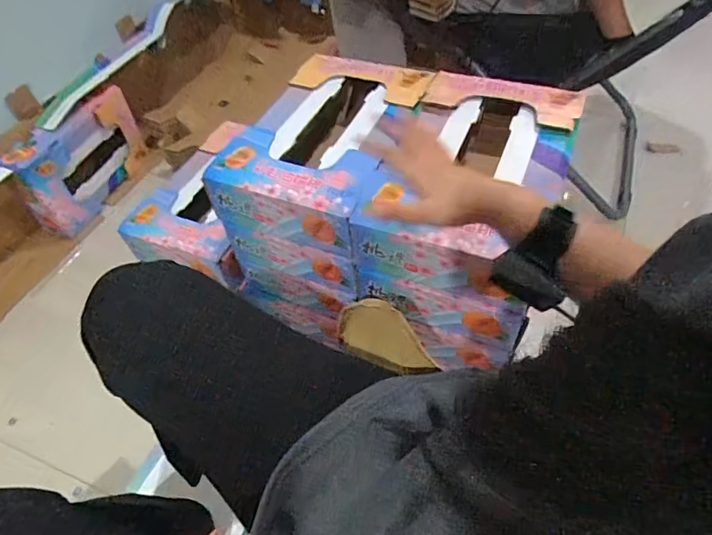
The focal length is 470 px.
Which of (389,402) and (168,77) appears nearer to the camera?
(389,402)

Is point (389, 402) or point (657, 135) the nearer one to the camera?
point (389, 402)

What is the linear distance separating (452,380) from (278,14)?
177.4cm

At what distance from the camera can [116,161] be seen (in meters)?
1.400

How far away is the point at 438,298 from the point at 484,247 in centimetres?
12.2

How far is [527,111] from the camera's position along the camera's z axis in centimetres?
76.0

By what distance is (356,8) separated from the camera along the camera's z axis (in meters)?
1.012

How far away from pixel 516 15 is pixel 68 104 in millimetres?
1190

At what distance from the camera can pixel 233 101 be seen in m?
1.719

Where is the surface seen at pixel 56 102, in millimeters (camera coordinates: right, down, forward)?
(-835, -459, 1302)

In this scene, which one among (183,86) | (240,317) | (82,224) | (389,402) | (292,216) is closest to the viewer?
(389,402)

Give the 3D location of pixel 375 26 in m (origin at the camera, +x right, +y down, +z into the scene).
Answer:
(0.044, -0.550, 1.066)

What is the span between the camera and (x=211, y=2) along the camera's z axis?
1.691 meters

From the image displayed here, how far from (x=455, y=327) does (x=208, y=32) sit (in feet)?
5.277

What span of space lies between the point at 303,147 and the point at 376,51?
42.4 cm

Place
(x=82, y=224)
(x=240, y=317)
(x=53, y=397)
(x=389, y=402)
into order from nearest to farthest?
1. (x=389, y=402)
2. (x=240, y=317)
3. (x=53, y=397)
4. (x=82, y=224)

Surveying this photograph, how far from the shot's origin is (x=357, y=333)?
53.2 centimetres

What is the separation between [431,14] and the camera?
0.889 meters

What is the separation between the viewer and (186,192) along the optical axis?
97.0cm

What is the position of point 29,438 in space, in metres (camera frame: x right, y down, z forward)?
(-0.703, 0.369, 1.006)

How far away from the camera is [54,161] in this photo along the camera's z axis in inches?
47.69

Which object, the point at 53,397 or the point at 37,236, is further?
the point at 37,236

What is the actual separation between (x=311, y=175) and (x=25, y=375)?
2.893ft
